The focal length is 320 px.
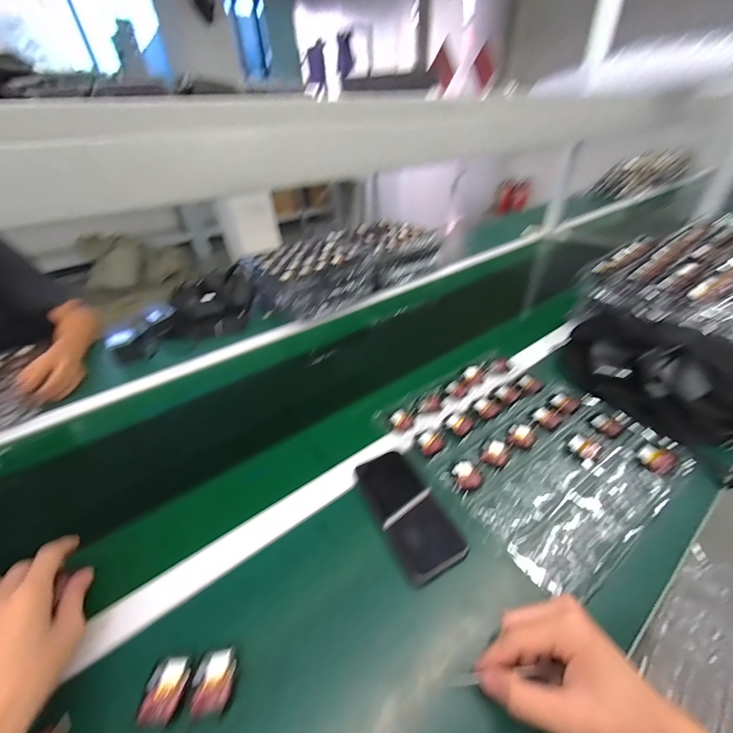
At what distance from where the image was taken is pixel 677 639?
80.5 cm

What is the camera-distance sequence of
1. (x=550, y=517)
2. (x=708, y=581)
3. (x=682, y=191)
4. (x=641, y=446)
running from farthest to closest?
1. (x=682, y=191)
2. (x=708, y=581)
3. (x=641, y=446)
4. (x=550, y=517)

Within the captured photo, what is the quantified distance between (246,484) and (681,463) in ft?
2.470

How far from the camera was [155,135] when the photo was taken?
0.211m

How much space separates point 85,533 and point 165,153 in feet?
1.572

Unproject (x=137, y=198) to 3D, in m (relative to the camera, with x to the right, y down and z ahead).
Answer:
(-0.155, -0.114, 0.219)

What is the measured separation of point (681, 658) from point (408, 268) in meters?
1.215

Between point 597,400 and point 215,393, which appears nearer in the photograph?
point 597,400

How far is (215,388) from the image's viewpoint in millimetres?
743

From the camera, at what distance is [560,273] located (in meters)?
1.253

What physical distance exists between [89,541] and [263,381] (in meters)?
0.460

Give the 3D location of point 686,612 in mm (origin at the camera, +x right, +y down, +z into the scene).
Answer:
(836, 644, 845)

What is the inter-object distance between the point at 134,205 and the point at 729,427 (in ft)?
2.391

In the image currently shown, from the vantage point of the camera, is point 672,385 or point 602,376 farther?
point 602,376

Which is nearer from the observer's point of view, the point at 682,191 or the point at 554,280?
the point at 554,280

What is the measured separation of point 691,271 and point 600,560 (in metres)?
0.593

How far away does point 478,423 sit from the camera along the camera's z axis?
51.6 centimetres

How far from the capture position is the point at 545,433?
49.4 centimetres

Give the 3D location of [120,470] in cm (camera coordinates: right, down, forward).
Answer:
(-39.7, 16.8, 52.2)

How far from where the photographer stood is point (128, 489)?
1.696 ft

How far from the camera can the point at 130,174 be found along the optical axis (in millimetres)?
212

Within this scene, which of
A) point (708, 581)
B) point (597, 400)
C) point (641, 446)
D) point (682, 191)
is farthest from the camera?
point (682, 191)

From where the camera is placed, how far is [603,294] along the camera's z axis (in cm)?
64.0
